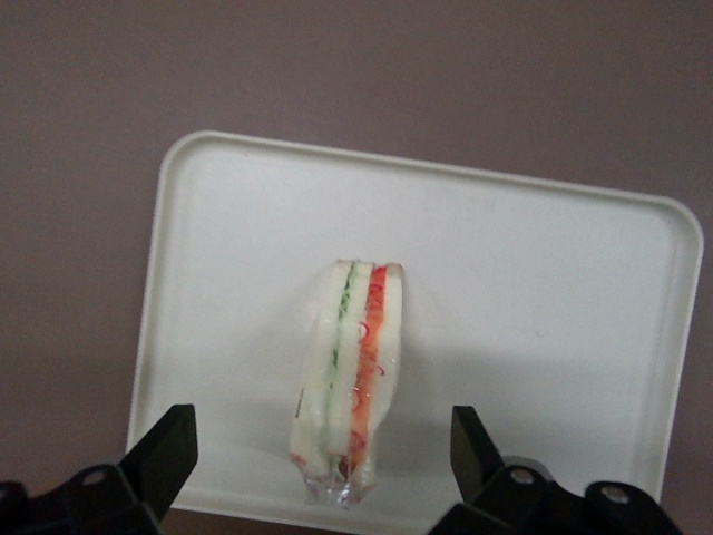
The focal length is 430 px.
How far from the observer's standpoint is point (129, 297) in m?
0.31

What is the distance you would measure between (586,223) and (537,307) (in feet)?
0.23

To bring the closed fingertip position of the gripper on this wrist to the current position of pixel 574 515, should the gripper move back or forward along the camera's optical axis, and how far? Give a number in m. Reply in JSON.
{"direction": "back", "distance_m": 0.066}

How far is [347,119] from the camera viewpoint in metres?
0.30

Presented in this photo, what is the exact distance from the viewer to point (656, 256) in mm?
305

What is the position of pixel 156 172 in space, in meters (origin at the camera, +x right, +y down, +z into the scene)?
(-0.145, -0.072, 0.308)

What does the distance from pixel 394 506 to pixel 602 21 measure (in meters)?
0.38

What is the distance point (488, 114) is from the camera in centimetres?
30.4

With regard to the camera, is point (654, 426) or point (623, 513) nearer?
point (623, 513)

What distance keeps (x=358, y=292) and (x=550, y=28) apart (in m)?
0.23

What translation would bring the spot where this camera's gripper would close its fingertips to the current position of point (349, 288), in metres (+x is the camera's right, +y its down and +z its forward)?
(0.006, -0.043, 0.114)

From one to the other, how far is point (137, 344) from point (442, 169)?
25.1 centimetres

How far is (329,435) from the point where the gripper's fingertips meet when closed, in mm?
66

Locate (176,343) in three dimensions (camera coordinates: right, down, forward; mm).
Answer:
(-131, 50, 308)

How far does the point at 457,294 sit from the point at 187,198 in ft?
0.66

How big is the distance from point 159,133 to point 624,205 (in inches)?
13.16

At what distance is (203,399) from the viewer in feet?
1.01

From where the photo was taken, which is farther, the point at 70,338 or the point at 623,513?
the point at 70,338

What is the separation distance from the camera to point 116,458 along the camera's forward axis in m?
0.31

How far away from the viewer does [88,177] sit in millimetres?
308

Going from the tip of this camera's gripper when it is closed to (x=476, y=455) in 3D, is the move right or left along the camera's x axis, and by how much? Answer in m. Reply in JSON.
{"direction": "right", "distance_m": 0.044}

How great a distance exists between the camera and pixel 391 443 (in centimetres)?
30.9

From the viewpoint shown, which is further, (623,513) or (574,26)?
(574,26)

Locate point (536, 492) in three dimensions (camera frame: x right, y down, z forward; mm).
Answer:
(41, 50, 99)

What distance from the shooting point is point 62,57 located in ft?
1.00
